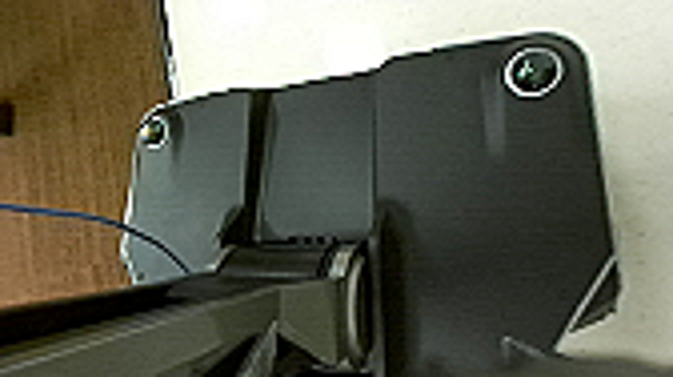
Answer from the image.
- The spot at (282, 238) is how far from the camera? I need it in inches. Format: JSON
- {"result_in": 19.4}
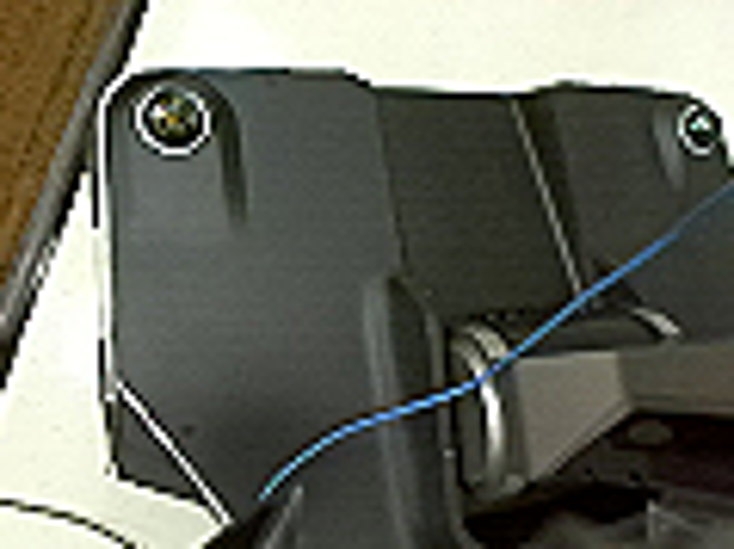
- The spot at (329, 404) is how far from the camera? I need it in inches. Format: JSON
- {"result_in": 15.5}
